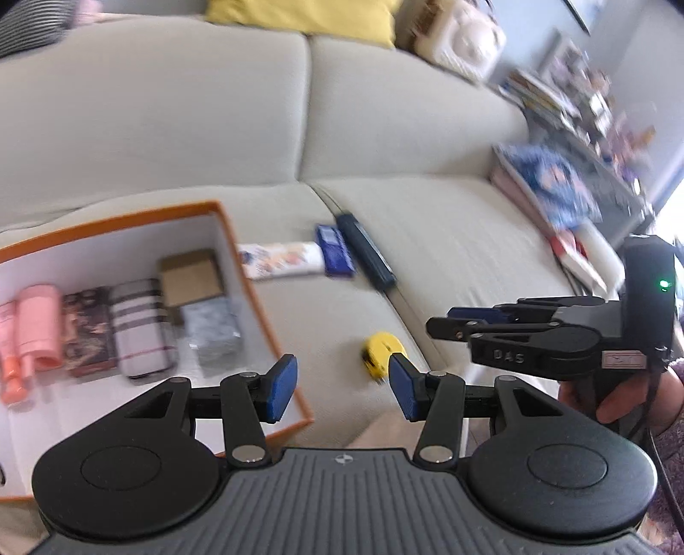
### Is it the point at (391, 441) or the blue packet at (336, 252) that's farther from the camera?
That would be the blue packet at (336, 252).

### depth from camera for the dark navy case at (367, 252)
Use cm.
Looks like 45.6 cm.

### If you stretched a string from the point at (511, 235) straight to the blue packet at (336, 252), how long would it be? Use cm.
Roughly 46.4 cm in a straight line.

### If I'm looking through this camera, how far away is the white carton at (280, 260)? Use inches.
Maybe 15.8 in.

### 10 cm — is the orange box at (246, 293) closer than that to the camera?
Nope

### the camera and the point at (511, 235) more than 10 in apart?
Yep

